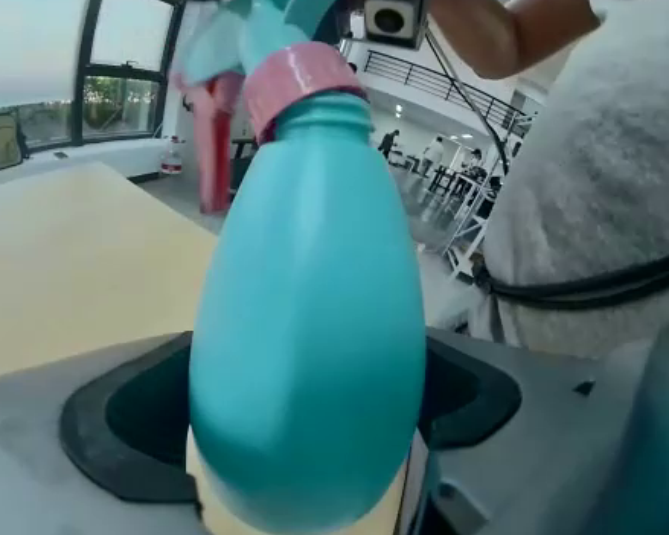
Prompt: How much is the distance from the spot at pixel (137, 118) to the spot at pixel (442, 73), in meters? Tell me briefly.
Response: Straight line: 9.04 meters.

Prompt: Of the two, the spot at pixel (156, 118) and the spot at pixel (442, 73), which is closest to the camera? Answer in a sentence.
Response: The spot at pixel (156, 118) is in front.

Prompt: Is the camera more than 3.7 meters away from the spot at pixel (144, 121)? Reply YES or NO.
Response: NO

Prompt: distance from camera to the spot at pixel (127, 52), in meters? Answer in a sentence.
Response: I'd estimate 0.98 meters.

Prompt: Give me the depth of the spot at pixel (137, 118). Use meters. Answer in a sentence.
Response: I'd estimate 1.57 meters.

